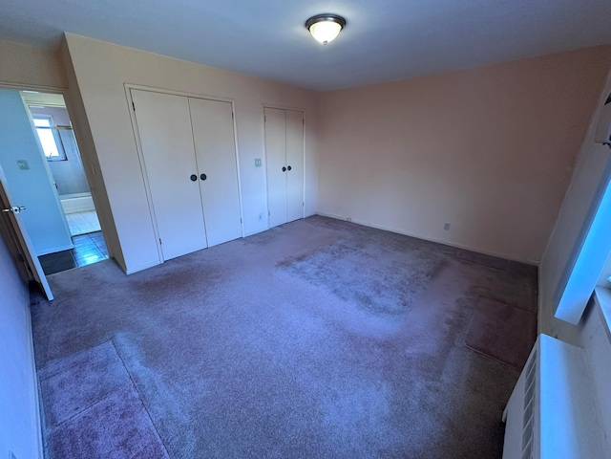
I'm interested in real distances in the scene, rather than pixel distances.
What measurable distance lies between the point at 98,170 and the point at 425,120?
4.10 metres

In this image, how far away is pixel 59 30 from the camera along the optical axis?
6.53 ft

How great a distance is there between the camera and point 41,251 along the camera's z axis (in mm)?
3367

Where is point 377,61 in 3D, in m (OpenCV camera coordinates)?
(0.82, -1.91, 2.77)

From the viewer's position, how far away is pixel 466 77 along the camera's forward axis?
304cm

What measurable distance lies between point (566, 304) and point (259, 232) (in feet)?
12.0

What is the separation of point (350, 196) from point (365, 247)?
4.44 ft

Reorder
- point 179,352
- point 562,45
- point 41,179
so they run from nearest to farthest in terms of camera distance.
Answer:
point 179,352
point 562,45
point 41,179

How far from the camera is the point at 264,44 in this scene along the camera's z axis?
2322 millimetres

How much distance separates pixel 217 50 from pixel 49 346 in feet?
9.68

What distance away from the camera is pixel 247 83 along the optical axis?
135 inches

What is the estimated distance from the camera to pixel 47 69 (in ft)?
7.84

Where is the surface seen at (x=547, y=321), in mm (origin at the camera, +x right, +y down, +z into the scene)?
(1827, 696, 1835)

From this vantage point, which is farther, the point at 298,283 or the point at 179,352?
the point at 298,283

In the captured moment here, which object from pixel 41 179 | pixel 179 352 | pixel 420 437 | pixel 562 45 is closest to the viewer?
pixel 420 437

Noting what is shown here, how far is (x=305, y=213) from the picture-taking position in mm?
5035

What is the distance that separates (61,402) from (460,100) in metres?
4.68

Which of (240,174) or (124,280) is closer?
(124,280)

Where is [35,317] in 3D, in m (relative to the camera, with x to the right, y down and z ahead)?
(-2.34, 0.77, 2.11)

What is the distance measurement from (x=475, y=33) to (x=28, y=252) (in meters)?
4.33

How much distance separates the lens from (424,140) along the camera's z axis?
3.55m

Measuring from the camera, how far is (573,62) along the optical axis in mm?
2428

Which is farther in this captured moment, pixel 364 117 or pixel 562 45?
pixel 364 117
